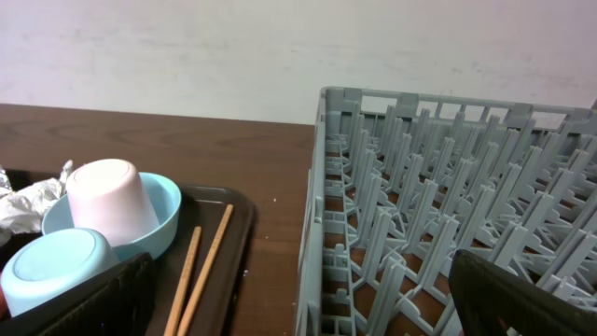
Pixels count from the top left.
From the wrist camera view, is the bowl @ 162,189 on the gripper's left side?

Yes

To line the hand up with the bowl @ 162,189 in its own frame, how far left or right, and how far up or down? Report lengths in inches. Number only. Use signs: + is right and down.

(-5.9, 3.6)

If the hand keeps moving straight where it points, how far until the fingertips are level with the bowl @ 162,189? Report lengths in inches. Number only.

8.7

